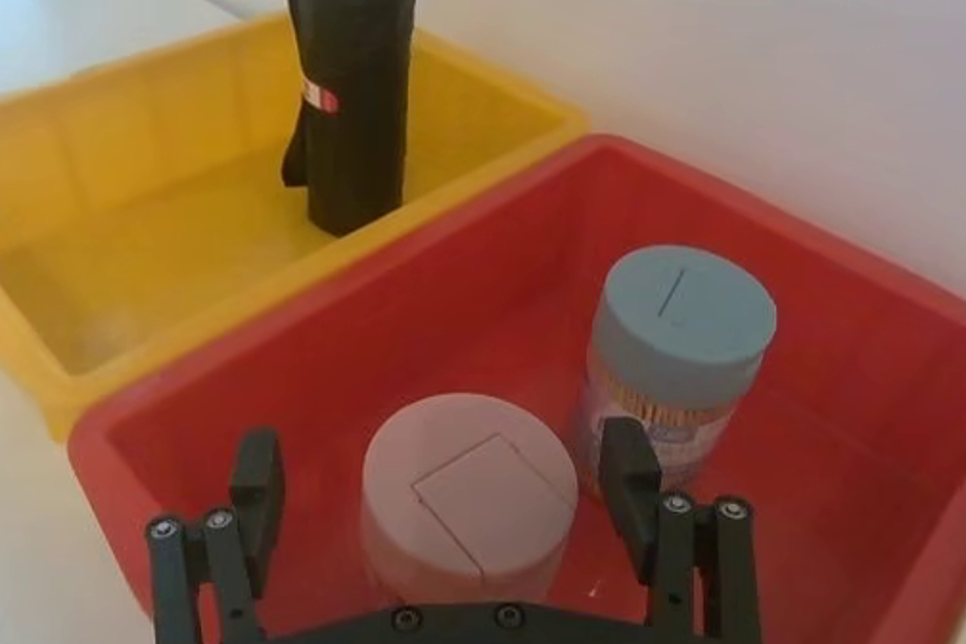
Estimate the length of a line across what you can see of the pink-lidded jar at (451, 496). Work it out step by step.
Real size ≈ 4.6 cm
Opposite edges: (361, 496), (577, 496)
Size in the image = 577 - 361 = 216 px
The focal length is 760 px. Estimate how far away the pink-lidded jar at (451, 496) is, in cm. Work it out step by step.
Depth = focal length * real size / size in the image = 760 * 4.6 / 216 = 16.2 cm
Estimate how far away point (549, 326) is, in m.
0.320
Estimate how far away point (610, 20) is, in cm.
33.9
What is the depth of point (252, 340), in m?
0.217
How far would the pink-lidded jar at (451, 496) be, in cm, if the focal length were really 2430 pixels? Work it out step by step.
Depth = focal length * real size / size in the image = 2430 * 4.6 / 216 = 51.8 cm
